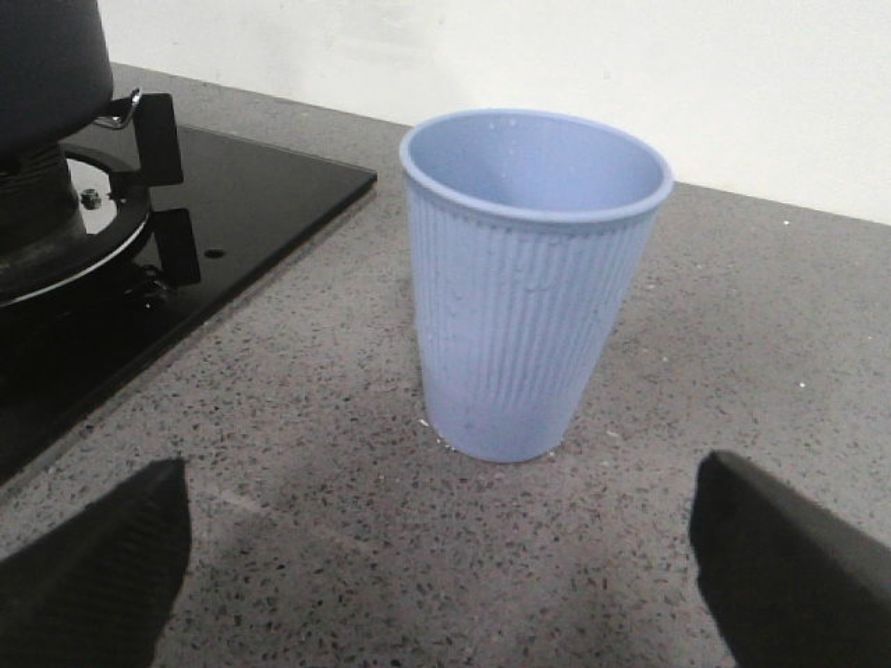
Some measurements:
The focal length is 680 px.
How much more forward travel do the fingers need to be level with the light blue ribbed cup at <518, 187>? 14 cm.
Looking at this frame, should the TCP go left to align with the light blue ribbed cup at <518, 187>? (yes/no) No.
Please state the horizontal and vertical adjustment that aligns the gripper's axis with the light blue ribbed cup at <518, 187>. Right 2 cm, up 3 cm.
